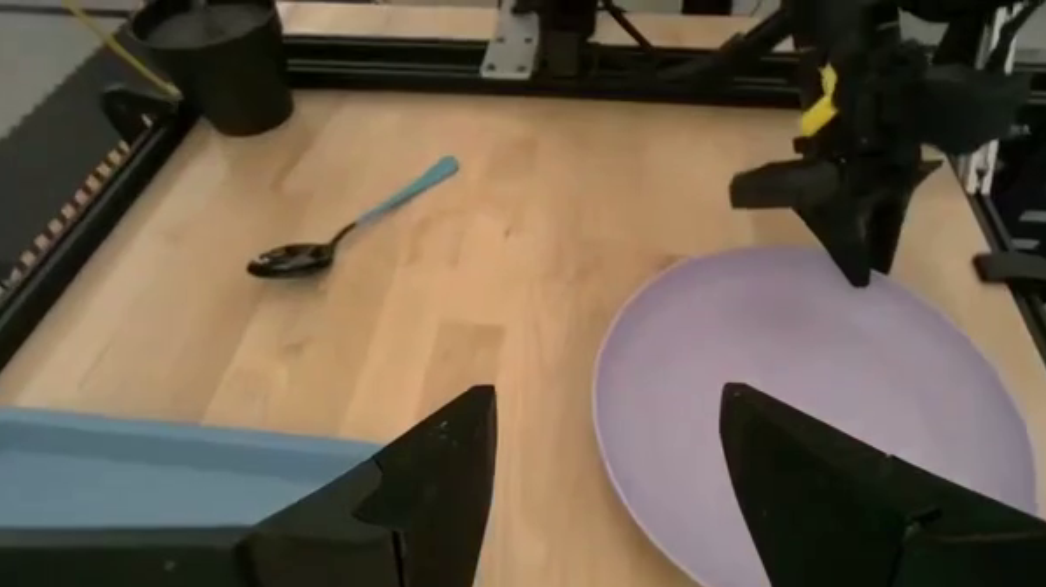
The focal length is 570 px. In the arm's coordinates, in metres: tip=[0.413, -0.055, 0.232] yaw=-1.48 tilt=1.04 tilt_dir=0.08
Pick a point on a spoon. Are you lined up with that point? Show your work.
Spoon: pixel (303, 259)
Going straight down, the gripper lands: below the picture
Error right in the picture ≈ -0.203 m
Error up in the picture ≈ 0.259 m
Picture right, in the arm's axes = (cos(yaw), sin(yaw)) = (cos(-1.48), sin(-1.48)) = (0.091, -0.996)
Picture up, in the arm's axes = (-sin(yaw), cos(yaw)) = (0.996, 0.091)
Move = error right × picture right + error up × picture up = -0.203 × (0.091, -0.996) + 0.259 × (0.996, 0.091) = (0.239, 0.226) m
Target = tip + move = (0.413, -0.055) + (0.239, 0.226) = (0.652, 0.171) m
Length of the move = √(0.239² + 0.226²) = 0.329 m
Lined up (within 0.02 m)? 0.329 ≥ 0.02, so no
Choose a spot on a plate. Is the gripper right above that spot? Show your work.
Plate: pixel (751, 315)
Going straight down, the gripper lands: below the picture
Error right in the picture ≈ 0.135 m
Error up in the picture ≈ 0.211 m
Picture right, in the arm's axes = (cos(yaw), sin(yaw)) = (cos(-1.48), sin(-1.48)) = (0.091, -0.996)
Picture up, in the arm's axes = (-sin(yaw), cos(yaw)) = (0.996, 0.091)
Move = error right × picture right + error up × picture up = 0.135 × (0.091, -0.996) + 0.211 × (0.996, 0.091) = (0.222, -0.115) m
Target = tip + move = (0.413, -0.055) + (0.222, -0.115) = (0.635, -0.170) m
Length of the move = √(0.222² + (-0.115)²) = 0.250 m
Lined up (within 0.02 m)? 0.250 ≥ 0.02, so no
